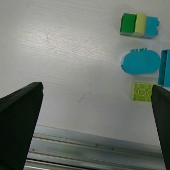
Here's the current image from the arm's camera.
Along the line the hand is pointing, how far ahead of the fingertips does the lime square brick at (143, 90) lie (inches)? About 4.1 inches
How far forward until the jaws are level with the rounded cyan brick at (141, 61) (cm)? About 13.4 centimetres
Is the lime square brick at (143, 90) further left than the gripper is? No
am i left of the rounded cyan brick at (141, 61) Yes
